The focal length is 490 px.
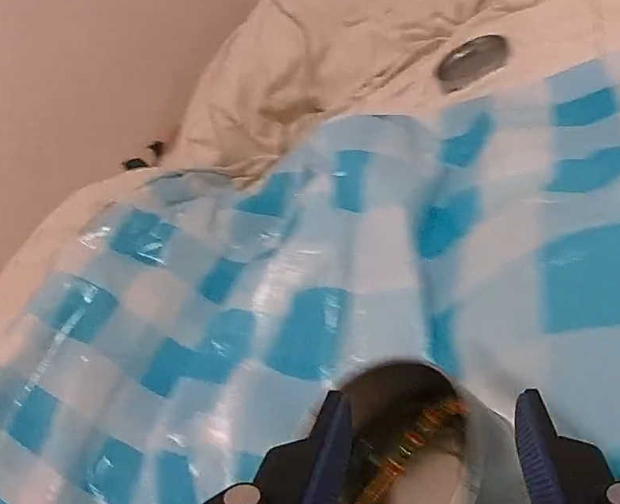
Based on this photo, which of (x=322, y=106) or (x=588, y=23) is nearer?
(x=588, y=23)

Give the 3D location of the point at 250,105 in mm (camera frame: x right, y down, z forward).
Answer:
(-95, -216, 701)

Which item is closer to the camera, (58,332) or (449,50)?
(58,332)

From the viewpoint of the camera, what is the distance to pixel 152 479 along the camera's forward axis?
0.316m

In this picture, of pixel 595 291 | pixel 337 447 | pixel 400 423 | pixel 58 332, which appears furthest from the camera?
pixel 58 332

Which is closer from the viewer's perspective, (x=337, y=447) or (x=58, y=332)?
(x=337, y=447)

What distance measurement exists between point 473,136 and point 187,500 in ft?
1.160

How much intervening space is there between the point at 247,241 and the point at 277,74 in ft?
1.085

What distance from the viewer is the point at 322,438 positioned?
0.325 feet

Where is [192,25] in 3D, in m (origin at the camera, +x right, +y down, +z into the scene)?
(-0.295, -0.512, 1.015)

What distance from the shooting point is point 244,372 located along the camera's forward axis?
295 mm

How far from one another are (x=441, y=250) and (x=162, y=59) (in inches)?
34.38

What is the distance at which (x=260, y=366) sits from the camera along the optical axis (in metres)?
0.293

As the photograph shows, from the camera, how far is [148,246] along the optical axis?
48.5 cm

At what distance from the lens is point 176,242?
497 mm

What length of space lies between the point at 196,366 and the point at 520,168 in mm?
271

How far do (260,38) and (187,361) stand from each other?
0.568m

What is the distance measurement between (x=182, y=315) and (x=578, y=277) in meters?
0.368

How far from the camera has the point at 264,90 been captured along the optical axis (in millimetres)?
707

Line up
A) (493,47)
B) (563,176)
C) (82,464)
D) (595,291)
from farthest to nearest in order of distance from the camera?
(493,47) > (82,464) > (563,176) > (595,291)

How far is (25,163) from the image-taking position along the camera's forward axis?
2.423 feet

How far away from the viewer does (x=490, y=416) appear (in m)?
0.165

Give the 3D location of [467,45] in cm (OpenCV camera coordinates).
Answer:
(19.1, -27.4, 57.2)
